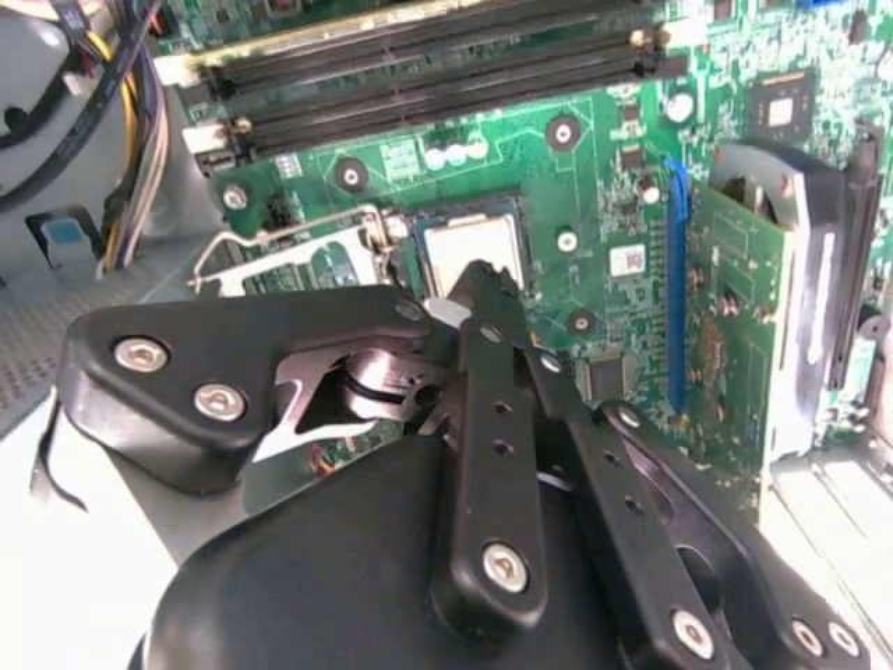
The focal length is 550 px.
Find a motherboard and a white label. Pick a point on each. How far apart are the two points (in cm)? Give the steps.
Motherboard: at (377, 140), depth ≈ 19.2 cm
White label: at (628, 258), depth ≈ 21.2 cm
Offset across the image ≈ 10.2 cm
Depth offset = 21.2 - 19.2 = 2.0 cm
Straight-line distance = √(offset across the image² + depth offset²) = √(10.2² + 2.0²) = 10.4 cm
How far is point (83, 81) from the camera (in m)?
0.180
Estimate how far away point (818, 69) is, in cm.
17.7
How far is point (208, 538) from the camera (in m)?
0.066
